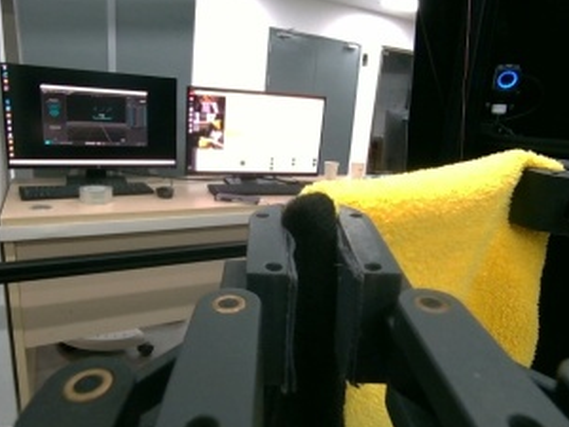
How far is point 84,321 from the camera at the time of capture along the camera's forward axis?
1270 mm

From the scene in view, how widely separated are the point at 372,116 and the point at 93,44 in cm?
495.6

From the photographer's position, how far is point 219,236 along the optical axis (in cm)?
140.3

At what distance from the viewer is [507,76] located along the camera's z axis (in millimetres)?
1355

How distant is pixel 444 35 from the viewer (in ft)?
4.282

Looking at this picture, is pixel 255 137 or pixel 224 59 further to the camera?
pixel 224 59

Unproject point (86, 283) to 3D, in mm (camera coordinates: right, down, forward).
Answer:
(-619, 219, 1247)

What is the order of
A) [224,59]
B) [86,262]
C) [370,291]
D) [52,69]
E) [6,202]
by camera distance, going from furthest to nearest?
[224,59]
[52,69]
[6,202]
[86,262]
[370,291]

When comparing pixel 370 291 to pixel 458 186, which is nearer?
pixel 370 291

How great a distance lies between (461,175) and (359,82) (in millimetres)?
5999

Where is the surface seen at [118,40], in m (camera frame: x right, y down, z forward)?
(-0.690, -0.715, 1.670)

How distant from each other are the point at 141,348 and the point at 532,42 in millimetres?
1822

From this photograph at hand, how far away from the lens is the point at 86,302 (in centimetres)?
126.0

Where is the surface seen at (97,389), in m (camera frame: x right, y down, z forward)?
(-0.025, 0.024, 0.054)

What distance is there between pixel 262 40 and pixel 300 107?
340.6cm

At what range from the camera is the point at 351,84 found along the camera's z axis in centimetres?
572.9

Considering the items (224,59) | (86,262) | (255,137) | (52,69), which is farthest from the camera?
(224,59)

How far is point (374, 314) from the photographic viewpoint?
7.7 centimetres

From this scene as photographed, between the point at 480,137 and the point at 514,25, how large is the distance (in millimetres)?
363

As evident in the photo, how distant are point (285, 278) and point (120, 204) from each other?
4.436 ft

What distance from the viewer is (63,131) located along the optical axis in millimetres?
1440

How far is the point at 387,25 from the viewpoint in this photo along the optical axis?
579.2 centimetres
